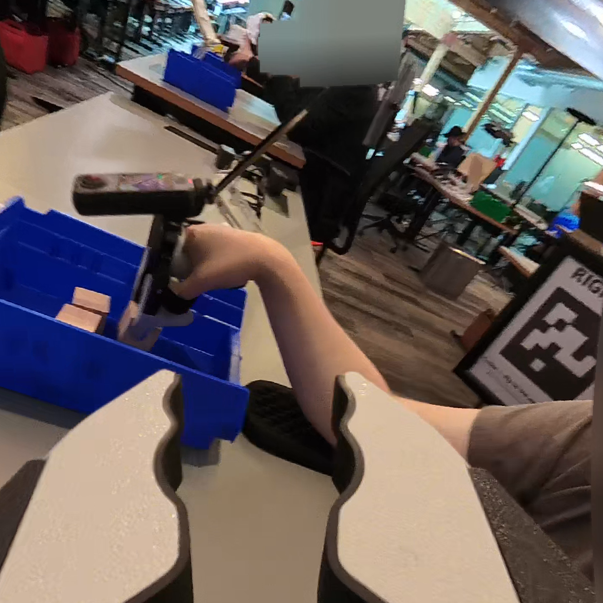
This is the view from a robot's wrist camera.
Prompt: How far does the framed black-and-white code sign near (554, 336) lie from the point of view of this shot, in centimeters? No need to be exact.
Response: Seen from the camera, the framed black-and-white code sign near (554, 336) lies at a depth of 86 centimeters.

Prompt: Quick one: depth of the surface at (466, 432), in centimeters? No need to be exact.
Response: Seen from the camera, the surface at (466, 432) lies at a depth of 49 centimeters.

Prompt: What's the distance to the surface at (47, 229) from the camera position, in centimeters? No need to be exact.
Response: The distance between the lens and the surface at (47, 229) is 55 centimeters.

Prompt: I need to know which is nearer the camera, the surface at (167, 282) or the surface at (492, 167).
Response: Of the two, the surface at (167, 282) and the surface at (492, 167), the one nearest the camera is the surface at (167, 282).

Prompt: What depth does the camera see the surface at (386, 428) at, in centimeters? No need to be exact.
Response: The distance between the lens and the surface at (386, 428) is 10 centimeters.

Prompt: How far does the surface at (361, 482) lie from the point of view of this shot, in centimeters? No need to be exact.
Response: Seen from the camera, the surface at (361, 482) lies at a depth of 8 centimeters.

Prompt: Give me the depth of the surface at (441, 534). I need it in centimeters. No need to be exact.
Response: The distance from the camera to the surface at (441, 534) is 7 centimeters.

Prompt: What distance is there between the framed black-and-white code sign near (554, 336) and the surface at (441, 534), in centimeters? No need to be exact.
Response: Measured in 3D, the distance from the framed black-and-white code sign near (554, 336) to the surface at (441, 534) is 89 centimeters.

